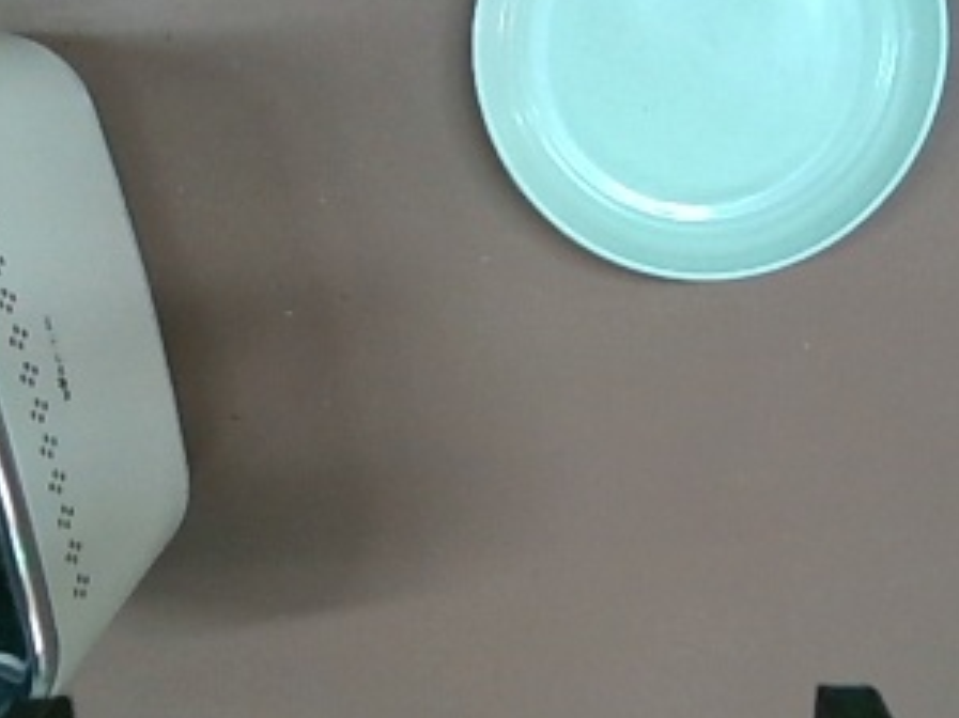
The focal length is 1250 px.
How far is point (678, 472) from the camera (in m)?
0.580
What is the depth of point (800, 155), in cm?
54.5
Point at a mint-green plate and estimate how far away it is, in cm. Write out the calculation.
Pixel: (710, 27)
Endpoints: (473, 40), (944, 40)
Size in the image = 944 - 473 = 471 px
Physical size ≈ 19.8 cm
Depth = focal length · physical size / size in the image = 1250 · 19.8 / 471 = 52.5 cm
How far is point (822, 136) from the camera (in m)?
0.543
